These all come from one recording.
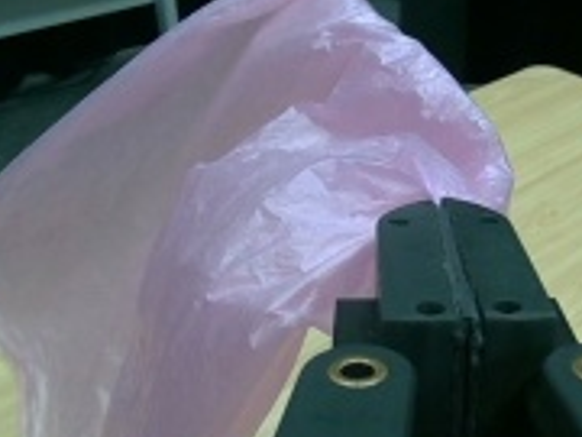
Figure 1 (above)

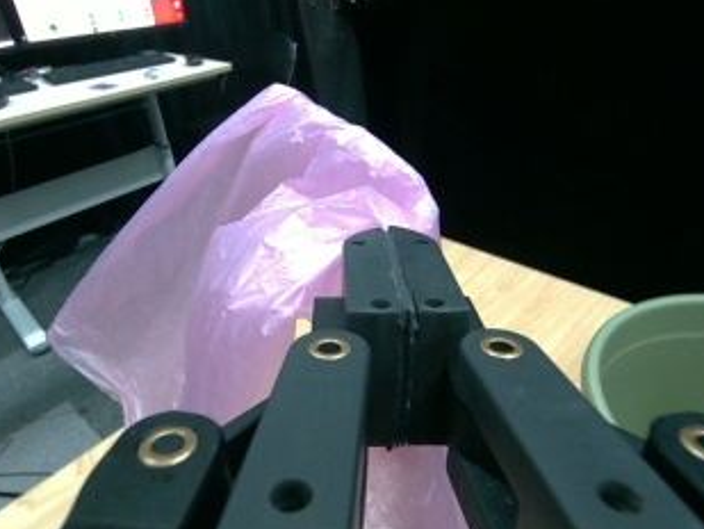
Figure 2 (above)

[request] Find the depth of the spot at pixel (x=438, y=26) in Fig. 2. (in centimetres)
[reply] That's 137.6cm.
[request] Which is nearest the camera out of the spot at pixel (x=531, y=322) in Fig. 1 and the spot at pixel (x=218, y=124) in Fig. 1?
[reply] The spot at pixel (x=531, y=322) in Fig. 1, it seems.
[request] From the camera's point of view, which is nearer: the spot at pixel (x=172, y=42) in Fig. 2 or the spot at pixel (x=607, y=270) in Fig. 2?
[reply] Closer: the spot at pixel (x=607, y=270) in Fig. 2
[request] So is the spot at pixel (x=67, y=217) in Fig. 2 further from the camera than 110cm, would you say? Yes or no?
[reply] Yes
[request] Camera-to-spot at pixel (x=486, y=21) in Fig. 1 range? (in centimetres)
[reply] I'd estimate 167.3cm.
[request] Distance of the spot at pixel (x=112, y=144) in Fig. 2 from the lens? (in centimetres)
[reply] Depth: 209.0cm.
